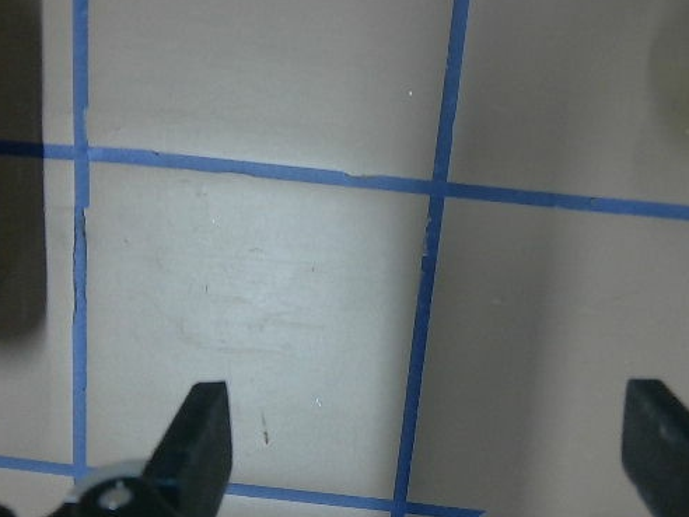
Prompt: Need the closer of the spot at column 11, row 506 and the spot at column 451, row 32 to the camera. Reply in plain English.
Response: The spot at column 451, row 32 is closer.

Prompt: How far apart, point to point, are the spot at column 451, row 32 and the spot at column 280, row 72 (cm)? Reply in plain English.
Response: Somewhere around 11.4 cm.

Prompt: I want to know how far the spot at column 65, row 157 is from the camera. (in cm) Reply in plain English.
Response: I'd estimate 44.3 cm.

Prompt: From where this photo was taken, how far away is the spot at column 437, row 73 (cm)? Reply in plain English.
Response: The spot at column 437, row 73 sits about 41.6 cm away.

